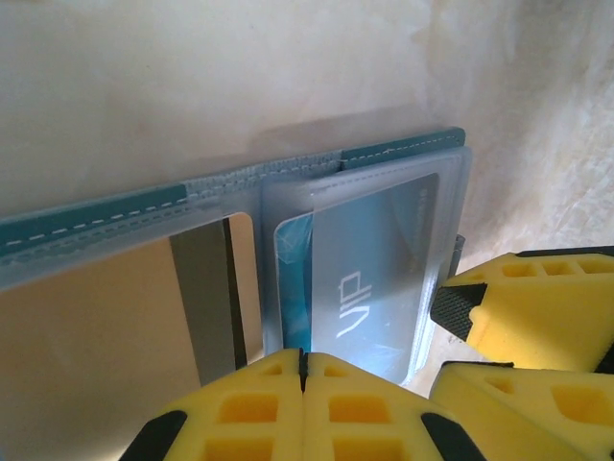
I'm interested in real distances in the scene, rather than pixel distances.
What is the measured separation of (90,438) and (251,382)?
0.130 feet

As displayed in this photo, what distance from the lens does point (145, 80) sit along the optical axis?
0.066m

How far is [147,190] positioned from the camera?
2.81 inches

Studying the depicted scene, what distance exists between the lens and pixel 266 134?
85mm

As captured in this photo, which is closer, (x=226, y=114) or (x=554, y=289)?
(x=226, y=114)

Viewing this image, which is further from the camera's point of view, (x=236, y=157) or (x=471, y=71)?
(x=471, y=71)

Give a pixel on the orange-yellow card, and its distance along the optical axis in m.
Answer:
(87, 336), 0.072 m

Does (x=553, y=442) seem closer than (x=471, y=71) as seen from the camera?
Yes

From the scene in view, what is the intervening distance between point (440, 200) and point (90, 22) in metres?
0.095

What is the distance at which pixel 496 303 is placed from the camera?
0.126 metres

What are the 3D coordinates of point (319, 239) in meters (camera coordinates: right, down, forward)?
(0.005, 0.001, 0.089)

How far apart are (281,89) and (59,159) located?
0.046 meters

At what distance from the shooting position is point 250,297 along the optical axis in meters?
0.095

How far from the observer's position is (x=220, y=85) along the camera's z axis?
0.244ft

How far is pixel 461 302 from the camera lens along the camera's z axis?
0.426 ft

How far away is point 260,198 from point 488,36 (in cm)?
10.2

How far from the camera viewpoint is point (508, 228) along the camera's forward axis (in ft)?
0.665

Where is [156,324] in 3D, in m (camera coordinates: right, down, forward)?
(-0.031, 0.019, 0.081)
